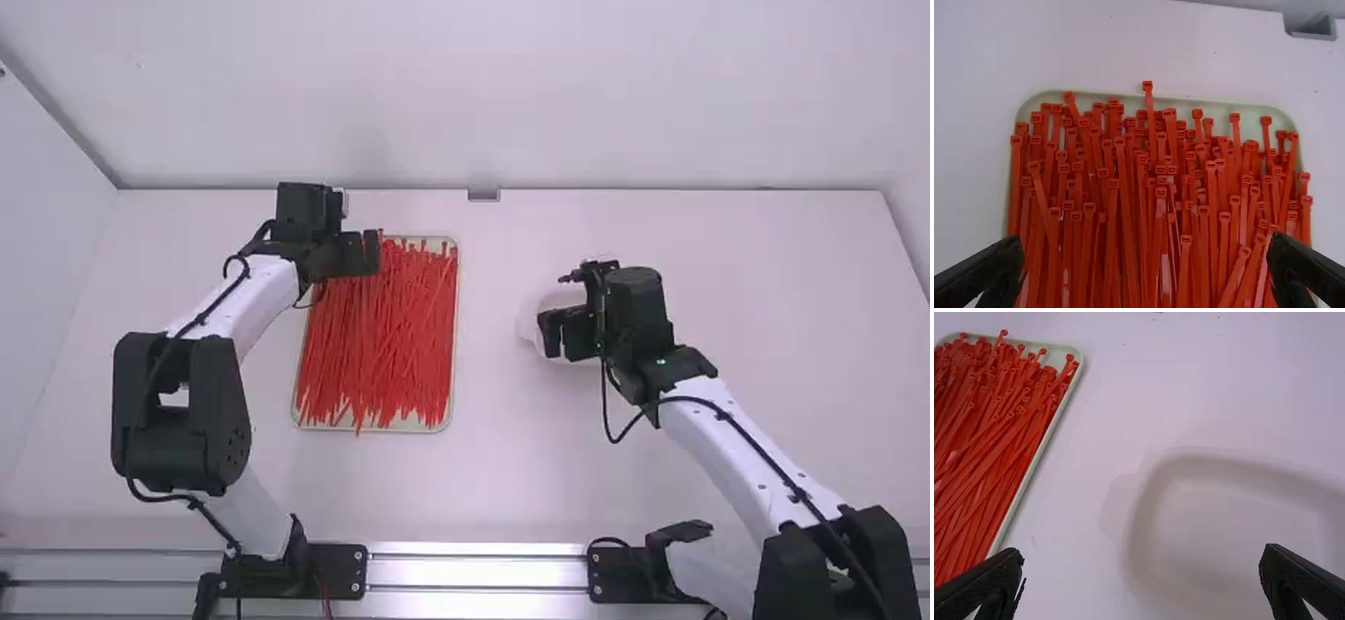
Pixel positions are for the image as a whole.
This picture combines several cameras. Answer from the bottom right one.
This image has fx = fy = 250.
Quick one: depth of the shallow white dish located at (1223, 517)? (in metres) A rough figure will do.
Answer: 0.24 m or so.
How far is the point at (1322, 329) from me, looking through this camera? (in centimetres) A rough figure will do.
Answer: 30 cm, roughly.
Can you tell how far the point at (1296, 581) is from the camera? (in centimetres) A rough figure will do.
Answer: Somewhere near 7 cm.
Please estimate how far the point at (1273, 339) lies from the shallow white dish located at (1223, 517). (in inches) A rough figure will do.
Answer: About 9 in apart.
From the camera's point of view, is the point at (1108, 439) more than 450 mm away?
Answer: No
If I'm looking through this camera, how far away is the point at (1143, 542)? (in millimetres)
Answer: Looks like 237 mm.
